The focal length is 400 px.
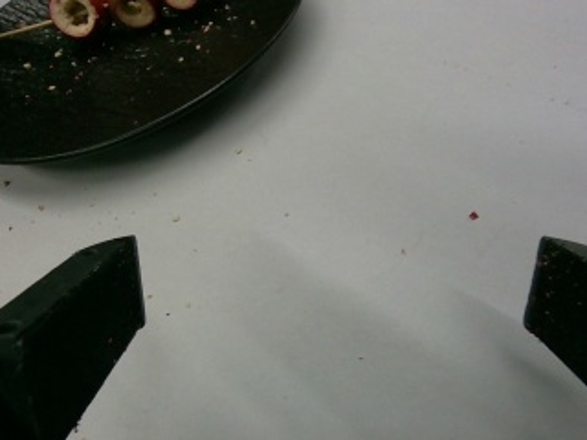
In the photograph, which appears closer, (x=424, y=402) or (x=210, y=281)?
(x=424, y=402)

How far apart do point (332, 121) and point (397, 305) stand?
85 millimetres

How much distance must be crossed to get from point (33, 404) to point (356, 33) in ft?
0.66

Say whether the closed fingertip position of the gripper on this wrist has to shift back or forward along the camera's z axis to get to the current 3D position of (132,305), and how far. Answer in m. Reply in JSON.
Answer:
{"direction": "back", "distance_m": 0.028}

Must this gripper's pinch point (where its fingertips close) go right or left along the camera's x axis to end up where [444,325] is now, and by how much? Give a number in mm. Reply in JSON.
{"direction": "right", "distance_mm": 34}

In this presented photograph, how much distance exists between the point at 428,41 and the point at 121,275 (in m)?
0.17

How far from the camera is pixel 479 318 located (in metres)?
0.11

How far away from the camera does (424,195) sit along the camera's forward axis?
139 mm

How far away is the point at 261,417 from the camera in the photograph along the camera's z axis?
0.362ft

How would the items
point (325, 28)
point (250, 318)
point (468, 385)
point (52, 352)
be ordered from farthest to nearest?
point (325, 28) → point (250, 318) → point (468, 385) → point (52, 352)

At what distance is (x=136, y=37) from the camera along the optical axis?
8.98 inches

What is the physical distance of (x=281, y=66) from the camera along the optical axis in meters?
0.20

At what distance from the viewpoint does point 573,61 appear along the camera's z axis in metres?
0.16

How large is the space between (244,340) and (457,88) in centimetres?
13.1

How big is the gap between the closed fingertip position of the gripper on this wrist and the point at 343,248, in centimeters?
2.4

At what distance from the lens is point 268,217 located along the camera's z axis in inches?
5.85

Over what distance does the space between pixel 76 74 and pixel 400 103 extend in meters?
0.18

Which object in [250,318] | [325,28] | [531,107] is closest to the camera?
[250,318]

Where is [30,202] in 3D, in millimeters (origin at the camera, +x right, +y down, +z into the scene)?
(-120, -8, 182)

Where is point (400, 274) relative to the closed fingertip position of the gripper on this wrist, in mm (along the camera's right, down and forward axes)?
(24, 11, 13)

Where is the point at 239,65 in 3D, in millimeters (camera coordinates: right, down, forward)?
(-23, -65, 168)

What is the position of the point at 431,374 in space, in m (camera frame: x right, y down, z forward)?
(0.037, 0.042, 0.107)

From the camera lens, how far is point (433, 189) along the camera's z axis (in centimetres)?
14.0

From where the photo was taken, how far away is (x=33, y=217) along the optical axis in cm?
17.6

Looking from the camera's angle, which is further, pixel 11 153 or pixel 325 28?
pixel 325 28

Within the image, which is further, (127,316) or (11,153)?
(11,153)

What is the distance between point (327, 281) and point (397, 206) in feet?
0.12
